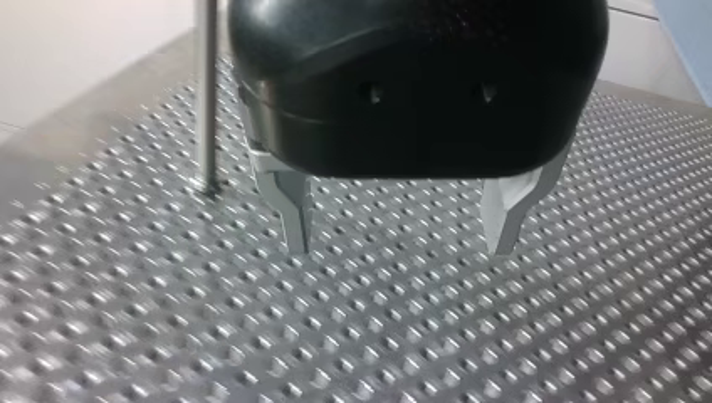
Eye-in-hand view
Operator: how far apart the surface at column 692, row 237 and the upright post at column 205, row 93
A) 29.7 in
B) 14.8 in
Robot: B
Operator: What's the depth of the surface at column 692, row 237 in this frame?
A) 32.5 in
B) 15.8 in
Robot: B
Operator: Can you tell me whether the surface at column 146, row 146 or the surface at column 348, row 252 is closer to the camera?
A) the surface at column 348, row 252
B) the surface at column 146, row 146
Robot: A
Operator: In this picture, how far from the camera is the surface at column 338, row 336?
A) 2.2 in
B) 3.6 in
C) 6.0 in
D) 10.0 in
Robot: D
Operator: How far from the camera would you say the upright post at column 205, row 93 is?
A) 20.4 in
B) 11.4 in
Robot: B
